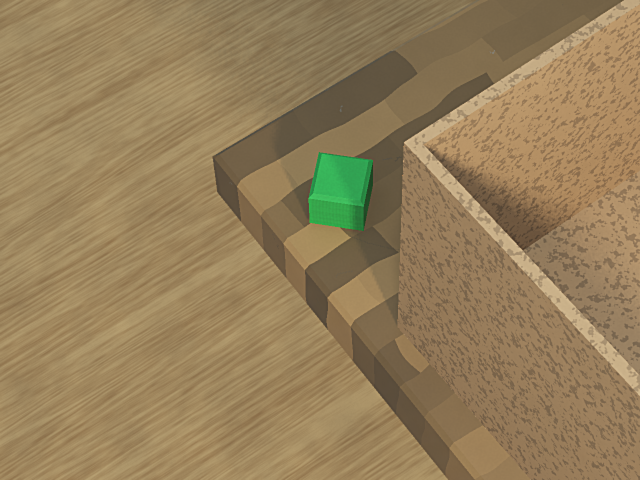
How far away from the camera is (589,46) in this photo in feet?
1.850

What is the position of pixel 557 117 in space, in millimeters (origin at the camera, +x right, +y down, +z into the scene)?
(78, -40, 588)

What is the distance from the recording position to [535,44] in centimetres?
70.6

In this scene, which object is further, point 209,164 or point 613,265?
point 209,164

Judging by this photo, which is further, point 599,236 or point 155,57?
point 155,57

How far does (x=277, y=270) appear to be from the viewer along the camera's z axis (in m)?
1.648

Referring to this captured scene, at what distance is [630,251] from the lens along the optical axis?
2.146 ft

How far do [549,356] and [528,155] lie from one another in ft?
0.283

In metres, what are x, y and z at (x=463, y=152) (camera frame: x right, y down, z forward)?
(0.045, -0.027, 0.562)

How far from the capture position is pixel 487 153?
57.4cm

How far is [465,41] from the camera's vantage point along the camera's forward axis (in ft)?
2.320

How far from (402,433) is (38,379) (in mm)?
327

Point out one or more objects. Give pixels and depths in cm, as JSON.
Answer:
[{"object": "block", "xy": [341, 191], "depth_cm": 64.9}]

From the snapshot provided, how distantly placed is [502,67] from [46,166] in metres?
1.064

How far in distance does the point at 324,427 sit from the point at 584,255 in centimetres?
93.2

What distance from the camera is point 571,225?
660mm

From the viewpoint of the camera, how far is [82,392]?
1590mm
